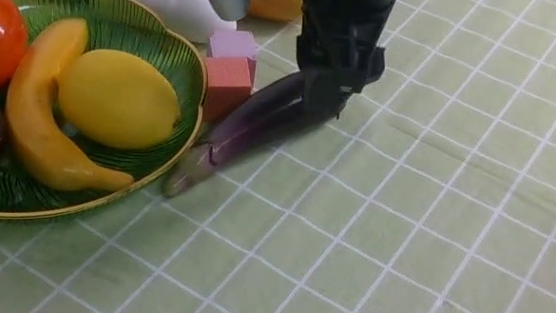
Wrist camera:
<question>If this photo were rotated 90 degrees counterclockwise, would the eggplant be below or above the lemon?</question>
<answer>Above</answer>
<question>To turn away from the lemon, should the wrist camera pan right or left?</question>
<answer>Right</answer>
